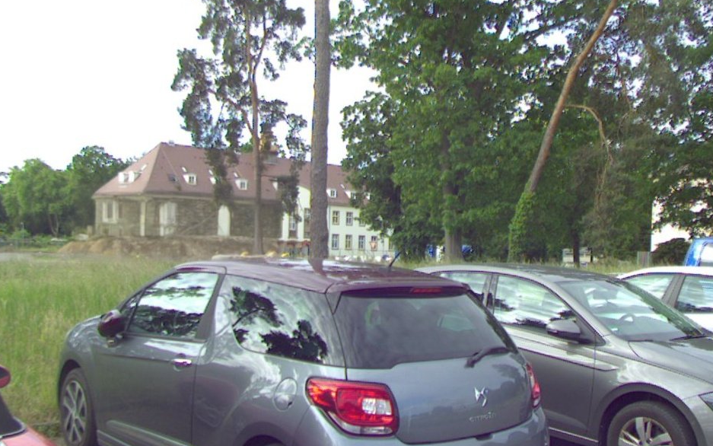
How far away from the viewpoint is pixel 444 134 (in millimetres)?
44622

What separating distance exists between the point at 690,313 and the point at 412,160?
39149 mm

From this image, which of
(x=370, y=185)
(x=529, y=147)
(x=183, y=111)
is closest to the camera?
(x=529, y=147)

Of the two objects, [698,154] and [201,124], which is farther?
[201,124]

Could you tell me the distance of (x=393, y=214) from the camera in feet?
233

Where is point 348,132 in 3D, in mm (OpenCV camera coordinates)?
(-756, -8021, 70750)

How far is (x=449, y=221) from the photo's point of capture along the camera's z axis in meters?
43.0

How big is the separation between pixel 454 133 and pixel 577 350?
122ft

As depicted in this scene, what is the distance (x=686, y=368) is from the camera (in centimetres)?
502

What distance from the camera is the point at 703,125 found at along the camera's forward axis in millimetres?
49340

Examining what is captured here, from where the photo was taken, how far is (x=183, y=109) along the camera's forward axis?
51812 millimetres

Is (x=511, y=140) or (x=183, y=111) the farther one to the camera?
(x=183, y=111)

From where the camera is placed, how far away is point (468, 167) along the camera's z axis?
139ft

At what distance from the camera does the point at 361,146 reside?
234 feet

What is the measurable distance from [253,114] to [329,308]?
167ft

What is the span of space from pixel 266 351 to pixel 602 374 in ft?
9.21

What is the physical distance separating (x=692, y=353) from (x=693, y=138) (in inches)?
1794

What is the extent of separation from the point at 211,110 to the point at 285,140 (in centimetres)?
573

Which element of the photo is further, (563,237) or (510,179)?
(563,237)

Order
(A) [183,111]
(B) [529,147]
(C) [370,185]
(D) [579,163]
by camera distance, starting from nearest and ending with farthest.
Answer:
(D) [579,163]
(B) [529,147]
(A) [183,111]
(C) [370,185]

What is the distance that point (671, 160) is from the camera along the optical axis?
46385 mm

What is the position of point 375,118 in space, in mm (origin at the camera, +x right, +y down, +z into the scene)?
(1826, -9516, 72683)

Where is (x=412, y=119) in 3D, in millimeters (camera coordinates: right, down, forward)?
(3385, -5932, 45893)
